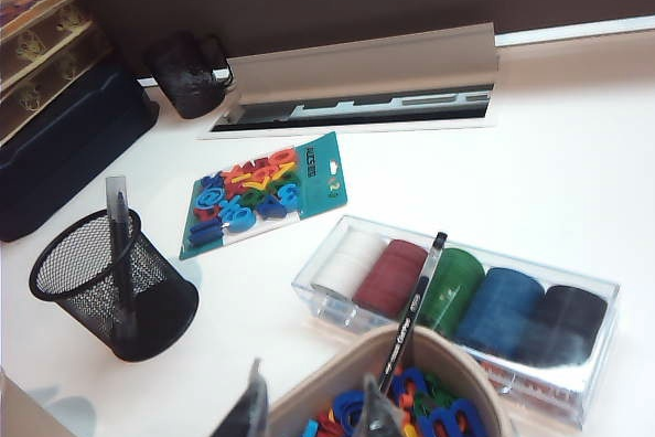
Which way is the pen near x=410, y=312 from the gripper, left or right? right
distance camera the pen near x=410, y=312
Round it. around 0.30 metres
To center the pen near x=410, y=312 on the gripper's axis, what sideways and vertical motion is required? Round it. right by 0.04 metres and down by 0.14 metres
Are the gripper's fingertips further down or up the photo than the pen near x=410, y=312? down
